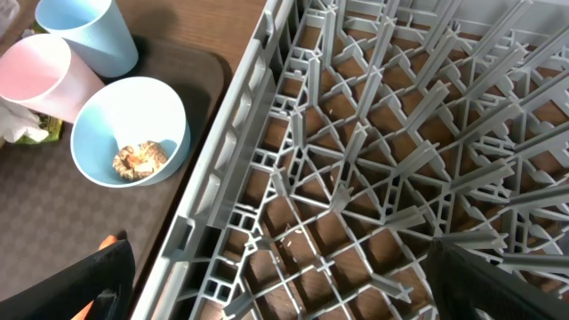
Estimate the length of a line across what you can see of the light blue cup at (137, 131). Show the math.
True span ~ 12.0 cm
Edge pixels: (71, 148), (186, 119)
Apparent span = sqrt((186 - 71)**2 + (148 - 119)**2) = 119 px
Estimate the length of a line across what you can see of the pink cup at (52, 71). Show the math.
True span ~ 6.9 cm
Edge pixels: (24, 105), (70, 50)
Apparent span = sqrt((70 - 24)**2 + (105 - 50)**2) = 72 px
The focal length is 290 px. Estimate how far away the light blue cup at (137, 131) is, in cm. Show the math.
Distance from the camera = focal length * true span / apparent span = 290 * 12.0 / 119 = 29.2 cm
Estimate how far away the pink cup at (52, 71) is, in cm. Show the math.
Distance from the camera = focal length * true span / apparent span = 290 * 6.9 / 72 = 27.8 cm
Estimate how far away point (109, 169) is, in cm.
32.1
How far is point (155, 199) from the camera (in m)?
0.312
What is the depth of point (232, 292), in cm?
26.5
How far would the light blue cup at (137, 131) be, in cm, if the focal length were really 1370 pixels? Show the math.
Distance from the camera = focal length * true span / apparent span = 1370 * 12.0 / 119 = 138.2 cm
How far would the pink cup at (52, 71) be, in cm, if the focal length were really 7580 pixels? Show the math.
Distance from the camera = focal length * true span / apparent span = 7580 * 6.9 / 72 = 726.4 cm
